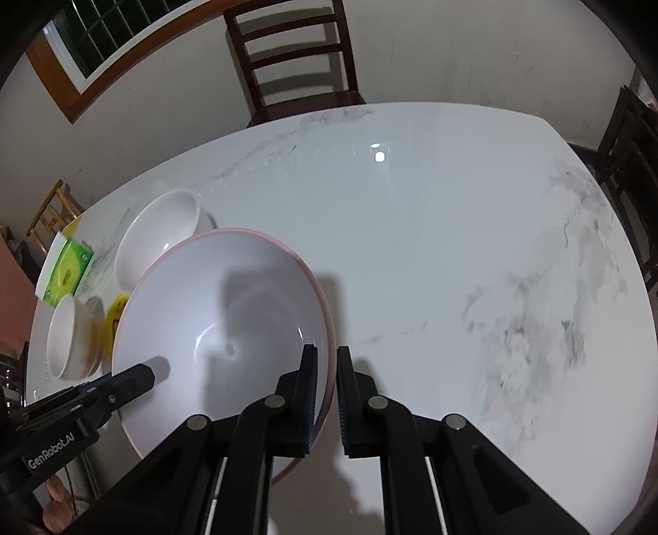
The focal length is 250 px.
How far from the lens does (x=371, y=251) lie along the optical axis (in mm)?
207

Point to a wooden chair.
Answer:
[296,57]

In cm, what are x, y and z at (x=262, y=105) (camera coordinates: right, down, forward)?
(-20.3, -58.9, 66.2)

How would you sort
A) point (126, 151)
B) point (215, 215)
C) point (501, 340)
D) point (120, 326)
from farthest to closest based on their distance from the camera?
point (126, 151), point (215, 215), point (501, 340), point (120, 326)

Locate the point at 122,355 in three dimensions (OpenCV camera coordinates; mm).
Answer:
(-136, 47, 125)

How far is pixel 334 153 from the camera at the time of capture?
272mm

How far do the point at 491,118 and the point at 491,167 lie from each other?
14.7 cm

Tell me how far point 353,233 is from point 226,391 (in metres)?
0.169

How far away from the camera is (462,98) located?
71.6 cm

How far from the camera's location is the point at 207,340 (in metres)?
0.177

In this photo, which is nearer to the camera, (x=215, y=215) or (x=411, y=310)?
(x=411, y=310)

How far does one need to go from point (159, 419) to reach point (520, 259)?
1.021 feet

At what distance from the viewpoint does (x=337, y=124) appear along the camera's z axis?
0.980 ft

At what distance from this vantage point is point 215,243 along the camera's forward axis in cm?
14.8

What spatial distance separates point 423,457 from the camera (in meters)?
0.050

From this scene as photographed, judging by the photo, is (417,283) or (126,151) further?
(126,151)

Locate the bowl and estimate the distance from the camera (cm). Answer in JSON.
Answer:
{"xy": [222, 324], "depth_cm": 17.8}

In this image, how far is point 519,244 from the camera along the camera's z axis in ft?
0.596

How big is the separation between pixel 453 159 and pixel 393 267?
16.4 centimetres
